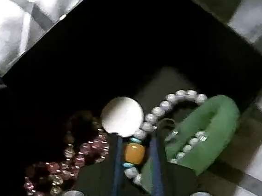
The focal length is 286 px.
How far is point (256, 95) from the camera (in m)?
0.15
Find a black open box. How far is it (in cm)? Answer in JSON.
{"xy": [138, 18], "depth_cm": 20.7}
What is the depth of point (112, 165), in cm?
10.0
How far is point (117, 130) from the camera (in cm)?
20.3
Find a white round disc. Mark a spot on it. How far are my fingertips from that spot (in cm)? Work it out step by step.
Where the fingertips would meet: at (141, 155), depth ~ 12.9 cm
White round disc: at (123, 115), depth ~ 20.7 cm
Forward = object depth - fingertip depth = 20.7 - 12.9 = 7.8 cm
Right of the fingertips ~ -1.3 cm
Down from the fingertips ~ -0.8 cm
Straight-line distance = sqrt(forward**2 + right**2 + down**2) = sqrt(7.8**2 + (-1.3)**2 + (-0.8)**2) = 7.9 cm
